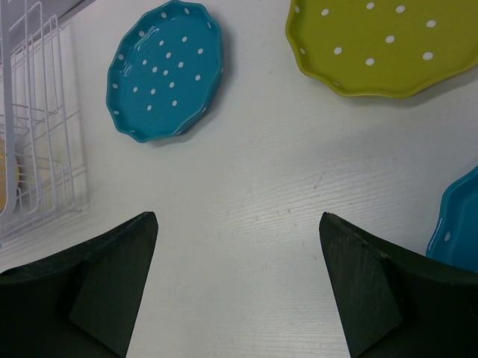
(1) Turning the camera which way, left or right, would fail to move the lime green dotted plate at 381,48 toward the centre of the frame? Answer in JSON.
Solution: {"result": "left"}
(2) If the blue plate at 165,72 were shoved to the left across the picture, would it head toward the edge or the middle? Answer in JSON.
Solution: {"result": "the edge"}
